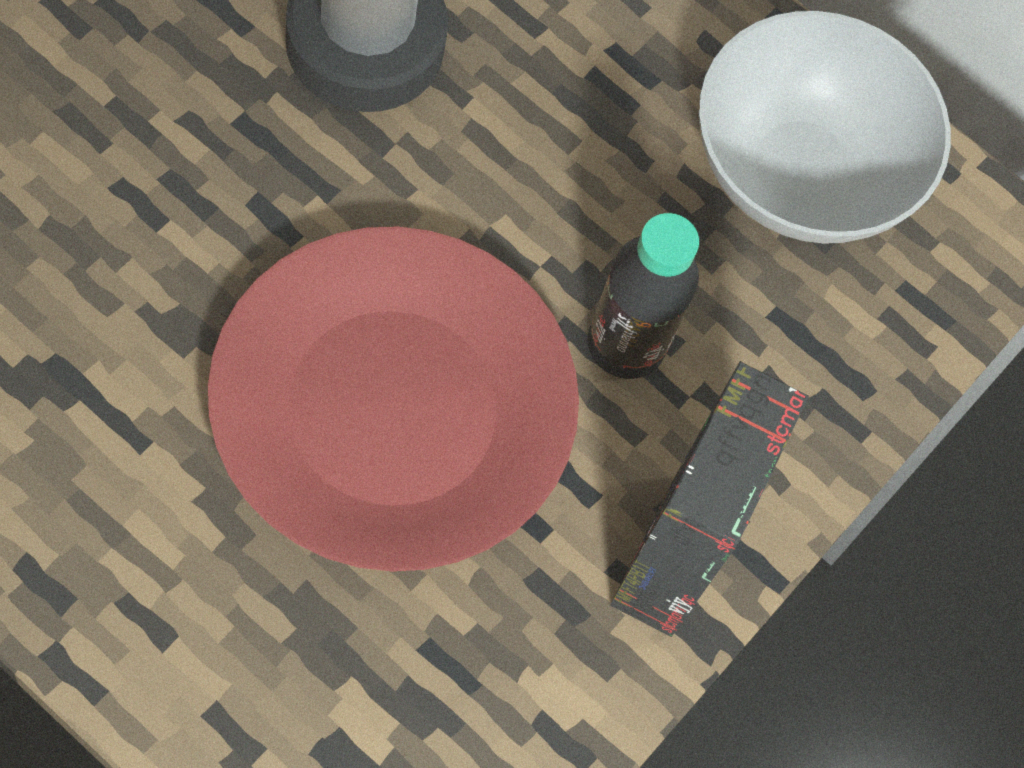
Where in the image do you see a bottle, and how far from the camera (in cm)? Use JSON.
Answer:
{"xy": [645, 298], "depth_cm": 107.3}

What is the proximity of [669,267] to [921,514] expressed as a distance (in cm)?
116.4

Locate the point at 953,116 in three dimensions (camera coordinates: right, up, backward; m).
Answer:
(0.311, 0.188, -1.433)

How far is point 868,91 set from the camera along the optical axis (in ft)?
4.03

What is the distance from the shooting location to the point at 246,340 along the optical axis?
112.7 cm

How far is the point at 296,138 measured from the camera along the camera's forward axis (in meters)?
1.20

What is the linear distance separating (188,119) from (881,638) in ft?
3.71

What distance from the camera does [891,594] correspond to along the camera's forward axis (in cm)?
210.1

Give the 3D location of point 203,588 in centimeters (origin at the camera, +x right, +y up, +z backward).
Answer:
(-16.5, -10.9, -109.0)

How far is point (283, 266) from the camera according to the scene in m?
1.14

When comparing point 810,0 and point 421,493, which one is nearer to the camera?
point 421,493

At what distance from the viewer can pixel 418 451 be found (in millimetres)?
1129

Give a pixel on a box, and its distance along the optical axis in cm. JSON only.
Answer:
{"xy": [710, 499], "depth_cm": 96.1}

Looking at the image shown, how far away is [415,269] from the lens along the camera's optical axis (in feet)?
3.80

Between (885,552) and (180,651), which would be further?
(885,552)

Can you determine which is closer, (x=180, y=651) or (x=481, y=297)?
(x=180, y=651)

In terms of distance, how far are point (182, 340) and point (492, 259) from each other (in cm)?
18.0

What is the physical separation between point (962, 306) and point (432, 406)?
1.063 ft

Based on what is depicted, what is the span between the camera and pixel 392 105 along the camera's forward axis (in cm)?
120.5
